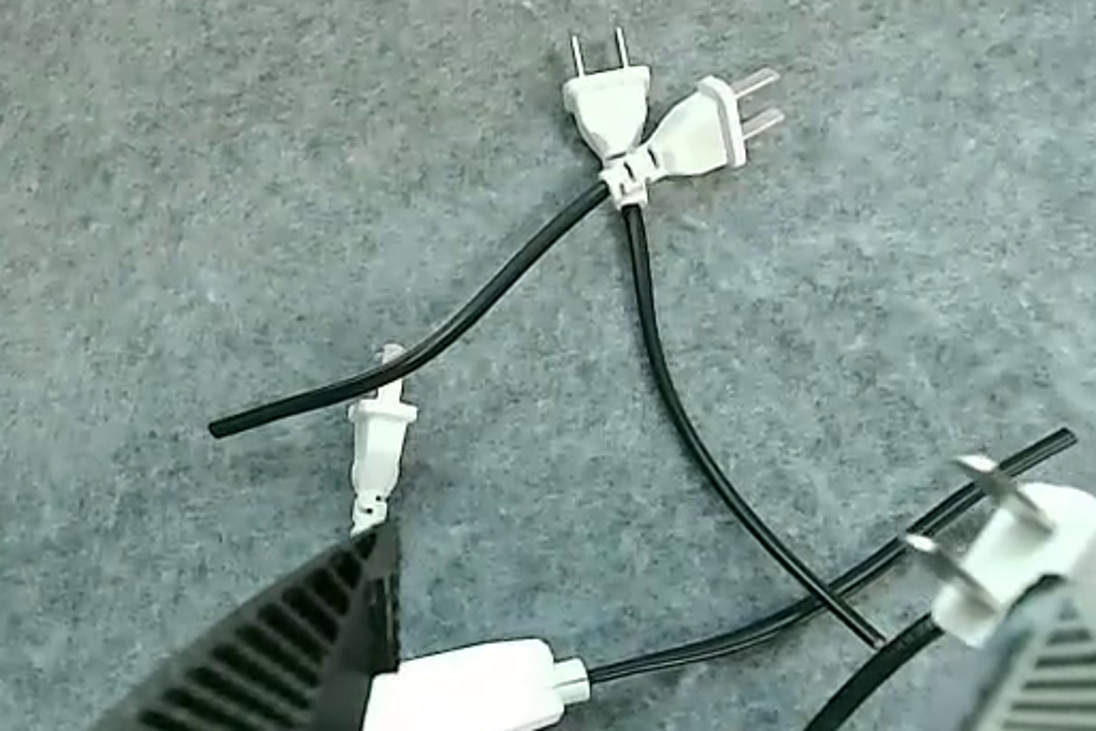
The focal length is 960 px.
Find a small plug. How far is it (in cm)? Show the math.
Location: (607, 101)
Edge pixels: (565, 95), (646, 95)
Span in pixels = 646 - 565 = 81 px
True span ≈ 2.2 cm
Depth = focal length × true span / span in pixels = 960 × 2.2 / 81 = 26.1 cm
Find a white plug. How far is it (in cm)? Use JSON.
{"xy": [492, 693], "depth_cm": 21.0}
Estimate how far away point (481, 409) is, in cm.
25.6
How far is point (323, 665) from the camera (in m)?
0.102
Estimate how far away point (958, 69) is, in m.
0.264
